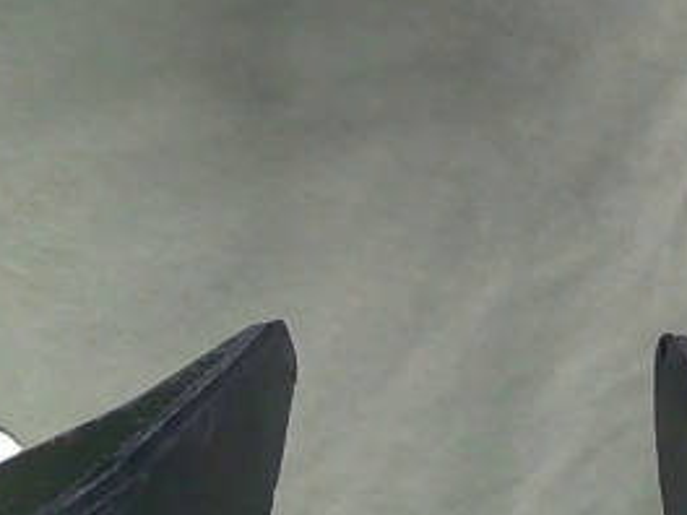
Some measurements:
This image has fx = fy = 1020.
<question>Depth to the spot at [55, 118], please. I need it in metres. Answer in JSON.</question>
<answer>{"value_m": 0.18}</answer>
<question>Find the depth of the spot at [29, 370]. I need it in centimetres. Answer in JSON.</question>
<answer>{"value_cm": 21}</answer>
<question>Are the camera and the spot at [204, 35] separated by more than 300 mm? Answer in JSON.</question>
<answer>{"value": false}</answer>
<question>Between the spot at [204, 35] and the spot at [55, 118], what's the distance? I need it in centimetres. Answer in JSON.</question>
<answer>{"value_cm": 3}</answer>
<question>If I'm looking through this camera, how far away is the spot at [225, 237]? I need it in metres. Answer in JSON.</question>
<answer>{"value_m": 0.20}</answer>
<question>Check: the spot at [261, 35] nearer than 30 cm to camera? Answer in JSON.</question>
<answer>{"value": true}</answer>
